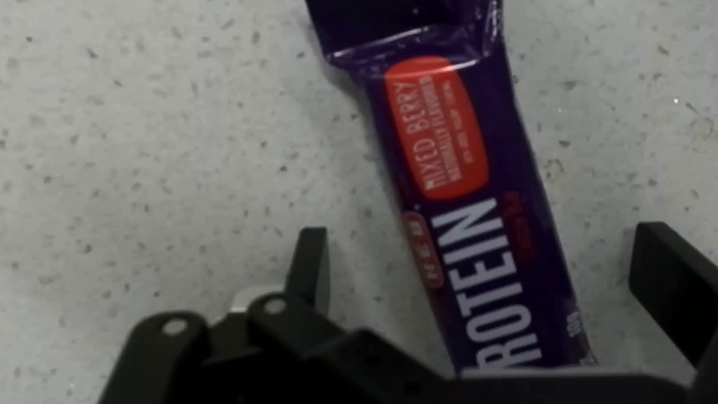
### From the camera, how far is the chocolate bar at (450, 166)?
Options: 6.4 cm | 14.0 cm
14.0 cm

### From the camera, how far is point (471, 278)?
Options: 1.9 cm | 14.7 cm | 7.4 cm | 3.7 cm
14.7 cm

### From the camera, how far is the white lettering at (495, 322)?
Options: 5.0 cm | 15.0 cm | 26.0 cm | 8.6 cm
15.0 cm

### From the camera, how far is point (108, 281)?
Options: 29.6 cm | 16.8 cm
16.8 cm

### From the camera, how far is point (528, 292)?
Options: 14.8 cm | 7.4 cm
14.8 cm

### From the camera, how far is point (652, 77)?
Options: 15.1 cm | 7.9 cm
15.1 cm

